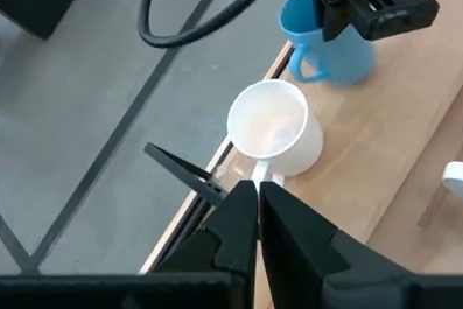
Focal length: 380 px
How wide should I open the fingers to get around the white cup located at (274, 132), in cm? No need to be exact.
around 8 cm

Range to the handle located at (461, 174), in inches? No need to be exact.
around 13 in

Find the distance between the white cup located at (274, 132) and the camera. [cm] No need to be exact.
around 38 cm

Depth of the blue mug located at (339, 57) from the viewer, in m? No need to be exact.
around 0.40 m

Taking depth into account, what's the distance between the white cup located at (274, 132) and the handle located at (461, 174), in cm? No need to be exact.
around 17 cm

